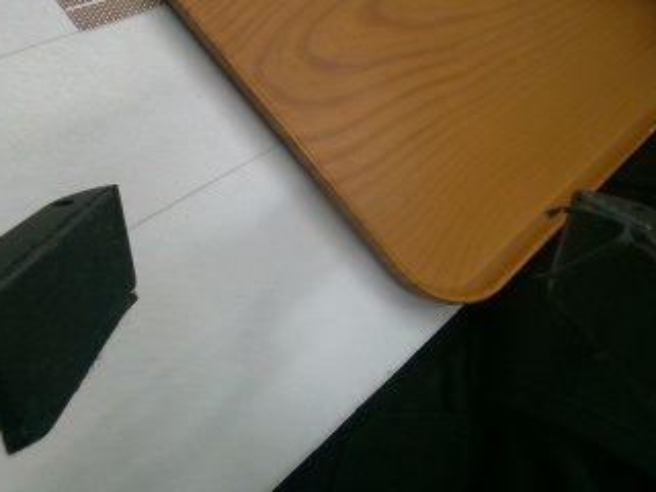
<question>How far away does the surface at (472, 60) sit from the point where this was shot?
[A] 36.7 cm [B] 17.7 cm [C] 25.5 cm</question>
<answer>[C] 25.5 cm</answer>
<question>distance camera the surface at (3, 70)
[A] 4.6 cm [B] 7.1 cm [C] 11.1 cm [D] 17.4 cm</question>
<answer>[D] 17.4 cm</answer>
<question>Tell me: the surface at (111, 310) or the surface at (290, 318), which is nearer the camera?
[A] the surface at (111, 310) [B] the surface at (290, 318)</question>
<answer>[A] the surface at (111, 310)</answer>
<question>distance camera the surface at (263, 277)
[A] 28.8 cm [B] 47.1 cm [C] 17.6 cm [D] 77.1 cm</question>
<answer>[C] 17.6 cm</answer>
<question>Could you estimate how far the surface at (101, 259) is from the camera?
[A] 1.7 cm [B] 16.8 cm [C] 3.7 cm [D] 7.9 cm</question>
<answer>[D] 7.9 cm</answer>
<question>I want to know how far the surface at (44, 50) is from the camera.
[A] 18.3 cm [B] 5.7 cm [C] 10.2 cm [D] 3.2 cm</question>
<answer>[A] 18.3 cm</answer>
